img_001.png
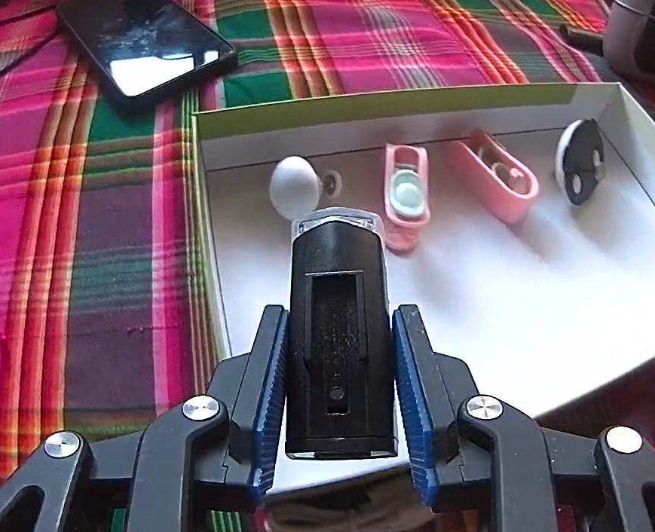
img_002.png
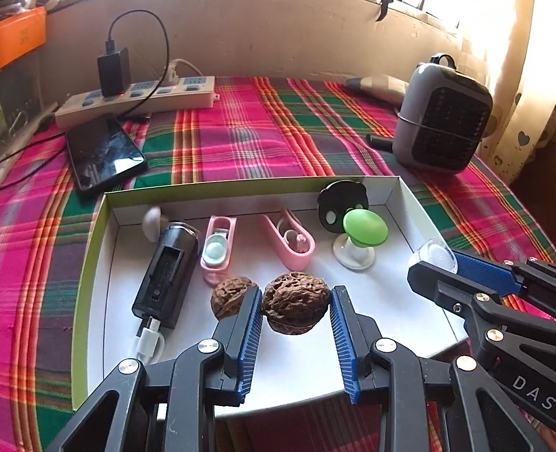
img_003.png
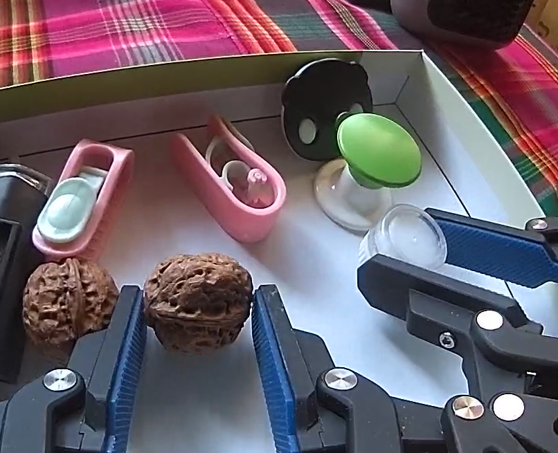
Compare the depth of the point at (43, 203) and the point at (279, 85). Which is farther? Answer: point at (279, 85)
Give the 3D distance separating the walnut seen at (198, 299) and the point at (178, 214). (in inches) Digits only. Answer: 1.9
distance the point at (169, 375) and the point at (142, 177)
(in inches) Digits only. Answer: 2.9
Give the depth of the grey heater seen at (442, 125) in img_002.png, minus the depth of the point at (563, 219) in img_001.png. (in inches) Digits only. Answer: 1.5
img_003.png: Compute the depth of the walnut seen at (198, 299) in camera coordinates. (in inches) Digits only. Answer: 4.2
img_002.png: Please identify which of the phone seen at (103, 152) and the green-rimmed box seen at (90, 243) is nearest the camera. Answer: green-rimmed box
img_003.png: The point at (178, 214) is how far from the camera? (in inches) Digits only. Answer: 5.8
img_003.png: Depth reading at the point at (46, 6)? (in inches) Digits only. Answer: 7.7
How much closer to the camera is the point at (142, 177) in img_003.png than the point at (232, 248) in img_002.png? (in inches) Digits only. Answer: 1.5
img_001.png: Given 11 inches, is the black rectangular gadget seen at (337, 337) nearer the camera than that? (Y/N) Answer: Y
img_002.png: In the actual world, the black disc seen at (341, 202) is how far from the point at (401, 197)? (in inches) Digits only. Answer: 2.4
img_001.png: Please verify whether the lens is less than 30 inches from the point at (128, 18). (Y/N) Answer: Y
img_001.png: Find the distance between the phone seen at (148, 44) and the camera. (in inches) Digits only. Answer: 9.6
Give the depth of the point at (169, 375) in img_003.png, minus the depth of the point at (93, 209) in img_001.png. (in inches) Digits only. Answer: -2.9
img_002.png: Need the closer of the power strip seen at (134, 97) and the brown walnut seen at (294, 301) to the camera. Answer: brown walnut
